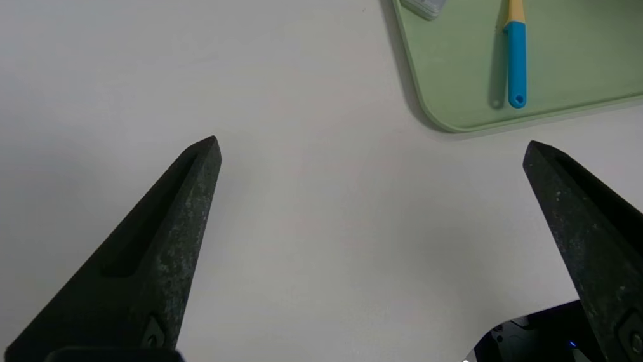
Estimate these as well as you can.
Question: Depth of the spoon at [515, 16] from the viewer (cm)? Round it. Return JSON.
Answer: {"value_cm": 32}

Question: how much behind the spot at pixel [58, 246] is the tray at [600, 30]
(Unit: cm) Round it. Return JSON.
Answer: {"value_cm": 7}

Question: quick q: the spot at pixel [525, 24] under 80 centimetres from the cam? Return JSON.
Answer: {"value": true}

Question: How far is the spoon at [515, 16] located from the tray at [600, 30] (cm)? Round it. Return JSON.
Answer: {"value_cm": 9}

